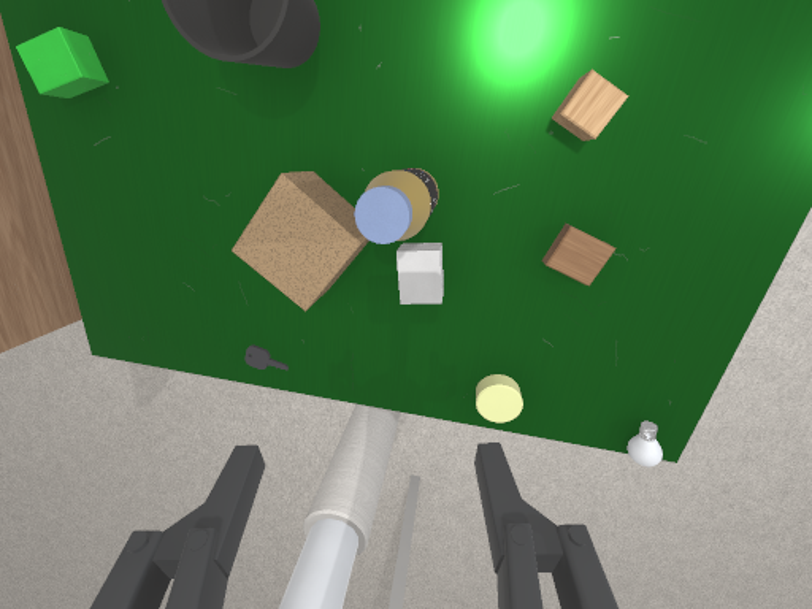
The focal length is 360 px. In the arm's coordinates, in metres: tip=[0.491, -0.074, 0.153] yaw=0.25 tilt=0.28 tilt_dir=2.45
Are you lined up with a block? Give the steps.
Block: pixel (421, 273)
Going straight down, the gripper lands at: (427, 273)
Gap right in the picture ~ -0.005 m
Gap up in the picture ~ -0.001 m
Picture right, in the arm's axes = (cos(yaw), sin(yaw)) = (cos(0.25), sin(0.25)) = (0.969, 0.247)
Picture up, in the arm's axes = (-sin(yaw), cos(yaw)) = (-0.247, 0.969)
Move = gap right * picture right + gap up * picture up = -0.005 * (0.969, 0.247) + (-0.001) * (-0.247, 0.969) = (-0.005, -0.002) m
New position = tip + move = (0.491, -0.074) + (-0.005, -0.002) = (0.486, -0.076) m
Distance to move = sqrt((-0.005)**2 + (-0.002)**2) = 0.005 m
Lined up (within 0.02 m)? 0.005 < 0.02, so yes
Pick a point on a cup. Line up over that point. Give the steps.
Cup: pixel (249, 29)
Going straight down, the gripper lands at: (427, 273)
Gap right in the picture ~ -0.149 m
Gap up in the picture ~ 0.186 m
Picture right, in the arm's axes = (cos(yaw), sin(yaw)) = (cos(0.25), sin(0.25)) = (0.969, 0.247)
Picture up, in the arm's axes = (-sin(yaw), cos(yaw)) = (-0.247, 0.969)
Move = gap right * picture right + gap up * picture up = -0.149 * (0.969, 0.247) + 0.186 * (-0.247, 0.969) = (-0.190, 0.143) m
New position = tip + move = (0.491, -0.074) + (-0.190, 0.143) = (0.301, 0.069) m
Distance to move = sqrt((-0.190)**2 + 0.143**2) = 0.238 m
Lined up before the move (within 0.02 m)? 0.238 >= 0.02, so no
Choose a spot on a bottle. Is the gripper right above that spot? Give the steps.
Bottle: pixel (392, 208)
Going straight down, the gripper lands at: (427, 273)
Gap right in the picture ~ -0.011 m
Gap up in the picture ~ 0.067 m
Picture right, in the arm's axes = (cos(yaw), sin(yaw)) = (cos(0.25), sin(0.25)) = (0.969, 0.247)
Picture up, in the arm's axes = (-sin(yaw), cos(yaw)) = (-0.247, 0.969)
Move = gap right * picture right + gap up * picture up = -0.011 * (0.969, 0.247) + 0.067 * (-0.247, 0.969) = (-0.027, 0.062) m
New position = tip + move = (0.491, -0.074) + (-0.027, 0.062) = (0.464, -0.012) m
Distance to move = sqrt((-0.027)**2 + 0.062**2) = 0.068 m
Lined up (within 0.02 m)? 0.068 >= 0.02, so no
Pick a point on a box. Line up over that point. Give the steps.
Box: pixel (302, 237)
Going straight down, the gripper lands at: (427, 273)
Gap right in the picture ~ -0.097 m
Gap up in the picture ~ 0.033 m
Picture right, in the arm's axes = (cos(yaw), sin(yaw)) = (cos(0.25), sin(0.25)) = (0.969, 0.247)
Picture up, in the arm's axes = (-sin(yaw), cos(yaw)) = (-0.247, 0.969)
Move = gap right * picture right + gap up * picture up = -0.097 * (0.969, 0.247) + 0.033 * (-0.247, 0.969) = (-0.102, 0.008) m
New position = tip + move = (0.491, -0.074) + (-0.102, 0.008) = (0.389, -0.066) m
Distance to move = sqrt((-0.102)**2 + 0.008**2) = 0.102 m
Lined up before the move (within 0.02 m)? 0.102 >= 0.02, so no
